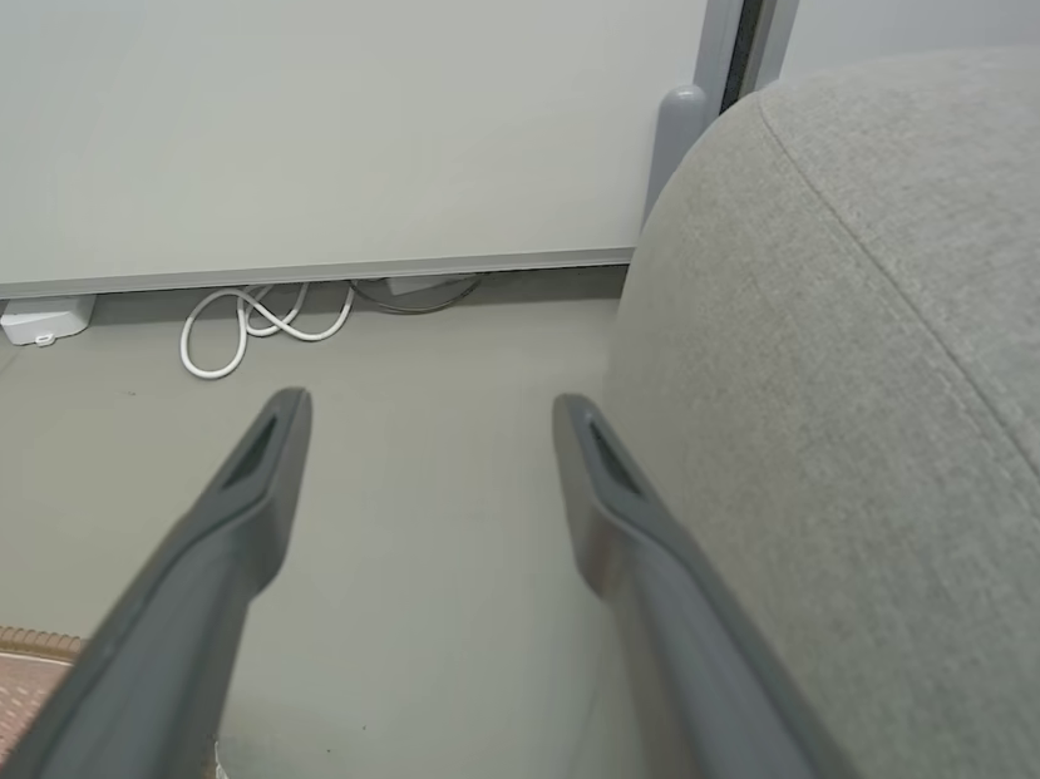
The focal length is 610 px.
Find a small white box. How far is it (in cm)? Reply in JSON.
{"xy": [37, 317], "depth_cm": 72.8}
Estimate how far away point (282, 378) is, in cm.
65.8
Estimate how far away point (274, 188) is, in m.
0.609
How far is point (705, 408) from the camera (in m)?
0.226
